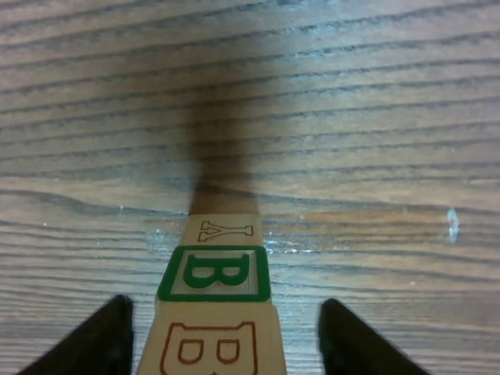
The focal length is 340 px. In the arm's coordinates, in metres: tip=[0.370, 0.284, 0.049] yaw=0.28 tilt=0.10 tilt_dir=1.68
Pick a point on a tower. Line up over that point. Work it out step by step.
Tower: at (214, 307)
Where the gripper would land: (233, 231)
Offset right in the image ≈ -0.005 m
Offset up in the image ≈ 0.012 m, ignoring height (the point only appears below the landing spot because of the viewpoint)
Image right, in the arm's axes = (cos(yaw), sin(yaw)) = (cos(0.28), sin(0.28)) = (0.961, 0.276)
Image up, in the arm's axes = (-sin(yaw), cos(yaw)) = (-0.276, 0.961)
Move = offset right × image right + offset up × image up = -0.005 × (0.961, 0.276) + 0.012 × (-0.276, 0.961) = (-0.008, 0.010) m
Target = tip + move = (0.370, 0.284) + (-0.008, 0.010) = (0.362, 0.294) m
Length of the move = √((-0.008)² + 0.010²) = 0.013 m
Lined up before the move (within 0.02 m)? 0.013 < 0.02, so yes
